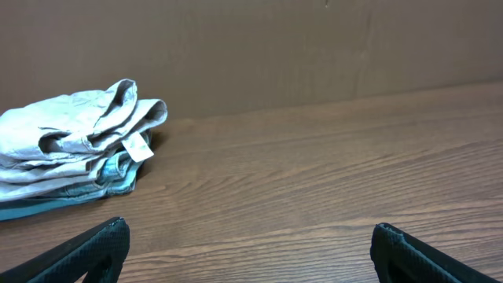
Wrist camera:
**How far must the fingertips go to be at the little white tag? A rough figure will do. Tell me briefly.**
Close to 36 cm.

